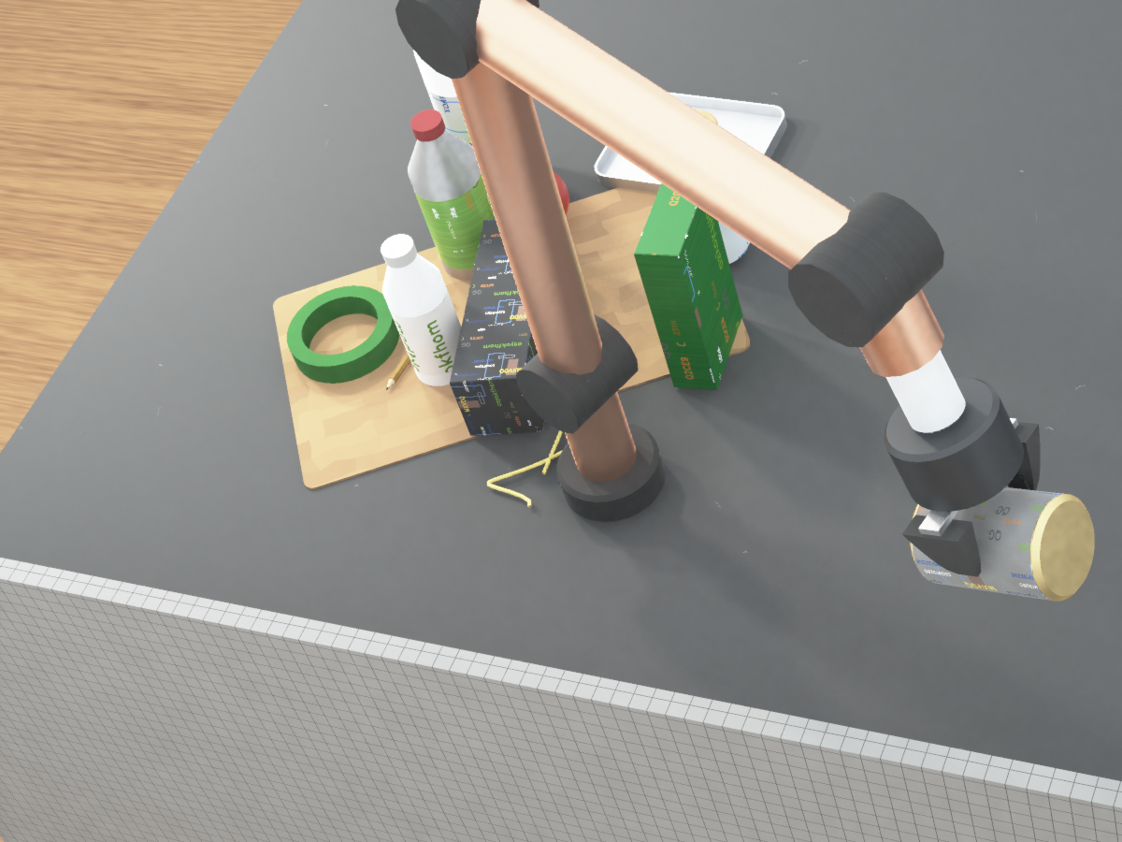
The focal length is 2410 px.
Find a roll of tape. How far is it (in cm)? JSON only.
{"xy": [352, 358], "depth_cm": 226.4}
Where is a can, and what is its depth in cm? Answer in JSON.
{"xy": [1023, 545], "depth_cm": 163.5}
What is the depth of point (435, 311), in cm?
218.2
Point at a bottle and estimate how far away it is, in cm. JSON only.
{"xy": [449, 192], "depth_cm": 224.9}
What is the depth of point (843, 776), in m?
1.697
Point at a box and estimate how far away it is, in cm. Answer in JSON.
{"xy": [688, 290], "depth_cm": 206.6}
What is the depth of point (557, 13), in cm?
258.4
